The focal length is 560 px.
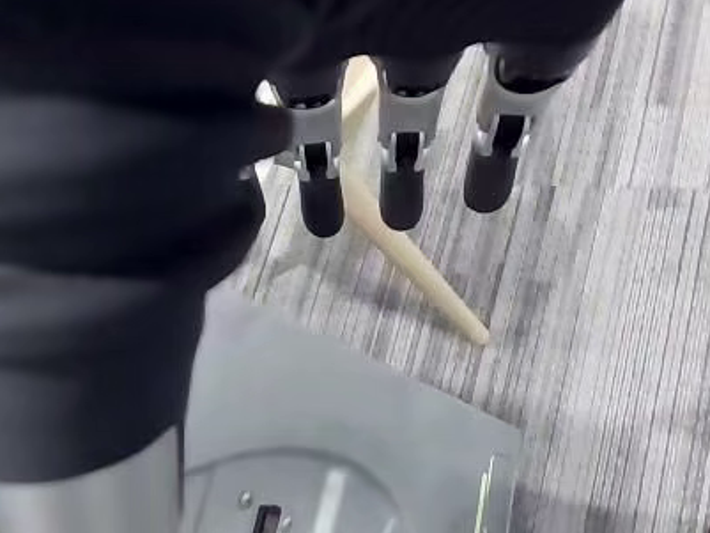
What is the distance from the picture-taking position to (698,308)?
1.993ft

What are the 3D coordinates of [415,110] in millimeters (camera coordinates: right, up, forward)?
(16, 41, 154)

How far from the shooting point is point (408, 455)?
32.5 centimetres

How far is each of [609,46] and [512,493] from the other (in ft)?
1.882

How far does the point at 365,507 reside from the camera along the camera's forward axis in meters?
0.281

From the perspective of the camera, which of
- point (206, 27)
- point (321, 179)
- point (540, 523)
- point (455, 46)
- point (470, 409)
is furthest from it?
point (540, 523)

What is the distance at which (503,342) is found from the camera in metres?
0.664

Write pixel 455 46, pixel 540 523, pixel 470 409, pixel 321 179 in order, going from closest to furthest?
pixel 455 46
pixel 321 179
pixel 470 409
pixel 540 523

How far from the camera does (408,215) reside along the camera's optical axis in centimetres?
18.7

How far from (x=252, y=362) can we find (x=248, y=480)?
45 millimetres

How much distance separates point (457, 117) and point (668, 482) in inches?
20.53

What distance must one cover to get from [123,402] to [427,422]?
31.2cm

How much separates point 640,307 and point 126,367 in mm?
657

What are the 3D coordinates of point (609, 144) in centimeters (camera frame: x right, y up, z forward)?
(30.5, 14.5, 71.7)

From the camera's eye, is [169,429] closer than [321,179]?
Yes

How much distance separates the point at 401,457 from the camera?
31.7cm

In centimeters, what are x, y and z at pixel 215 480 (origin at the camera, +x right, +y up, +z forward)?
(-4.9, -7.6, 19.0)

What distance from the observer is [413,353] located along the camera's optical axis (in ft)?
2.307

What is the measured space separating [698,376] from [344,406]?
0.471 metres

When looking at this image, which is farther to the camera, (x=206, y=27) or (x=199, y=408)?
(x=199, y=408)

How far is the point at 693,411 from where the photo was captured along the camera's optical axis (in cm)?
57.1

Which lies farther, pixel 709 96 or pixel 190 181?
pixel 709 96

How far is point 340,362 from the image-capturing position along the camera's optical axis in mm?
261
